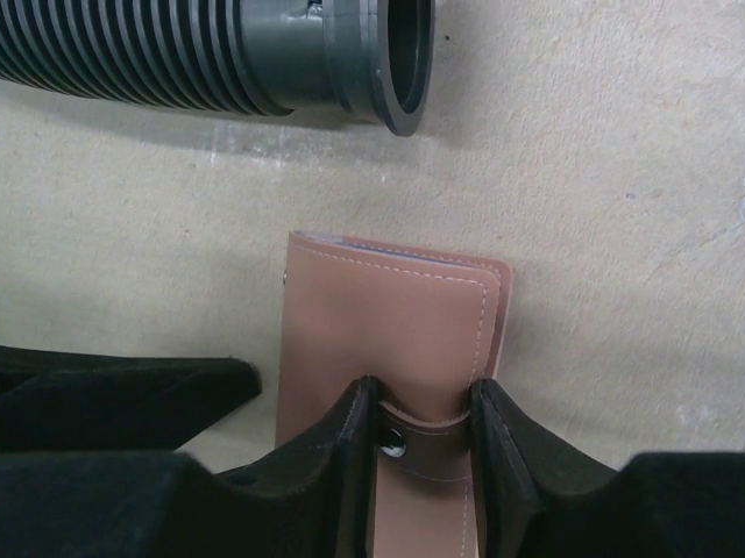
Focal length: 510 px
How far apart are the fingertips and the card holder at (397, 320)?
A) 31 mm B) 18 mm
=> B
